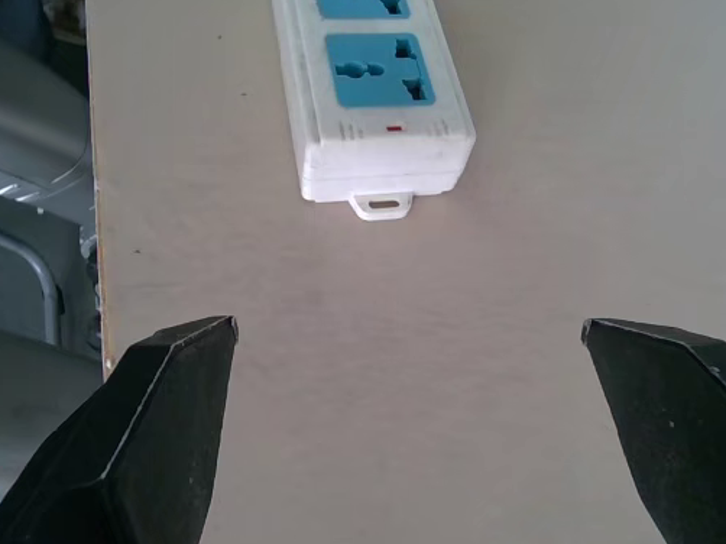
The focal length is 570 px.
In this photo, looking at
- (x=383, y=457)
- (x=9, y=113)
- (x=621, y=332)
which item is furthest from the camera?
(x=9, y=113)

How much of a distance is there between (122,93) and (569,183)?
0.193 m

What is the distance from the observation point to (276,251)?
0.214 meters

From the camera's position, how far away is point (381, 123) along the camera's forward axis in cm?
19.5

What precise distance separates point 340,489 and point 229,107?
6.14 inches

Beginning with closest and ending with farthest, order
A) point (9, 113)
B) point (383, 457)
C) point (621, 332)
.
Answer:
point (621, 332) < point (383, 457) < point (9, 113)

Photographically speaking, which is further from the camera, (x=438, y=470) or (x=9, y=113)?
(x=9, y=113)

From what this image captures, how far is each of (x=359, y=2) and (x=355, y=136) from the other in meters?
0.065

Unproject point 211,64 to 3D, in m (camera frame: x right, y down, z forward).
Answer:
(-0.065, -0.089, 0.245)

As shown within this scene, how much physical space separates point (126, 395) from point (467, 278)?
0.173 metres

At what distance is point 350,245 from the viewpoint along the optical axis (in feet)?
0.724

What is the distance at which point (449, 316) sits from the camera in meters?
0.217

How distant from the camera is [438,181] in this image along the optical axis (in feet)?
0.727

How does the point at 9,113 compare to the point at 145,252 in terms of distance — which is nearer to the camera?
the point at 145,252

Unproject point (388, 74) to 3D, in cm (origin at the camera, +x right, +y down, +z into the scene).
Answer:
(0.9, -7.1, 20.5)

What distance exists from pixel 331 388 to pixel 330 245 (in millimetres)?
55

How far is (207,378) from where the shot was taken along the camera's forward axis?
9.0cm

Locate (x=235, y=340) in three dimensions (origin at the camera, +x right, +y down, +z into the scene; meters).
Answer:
(-0.025, 0.013, 0.110)

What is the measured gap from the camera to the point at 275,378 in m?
0.194

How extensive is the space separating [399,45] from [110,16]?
12.8 centimetres

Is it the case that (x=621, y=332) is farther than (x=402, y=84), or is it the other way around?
(x=402, y=84)

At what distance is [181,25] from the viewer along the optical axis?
0.250 meters

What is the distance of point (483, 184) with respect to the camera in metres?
0.244
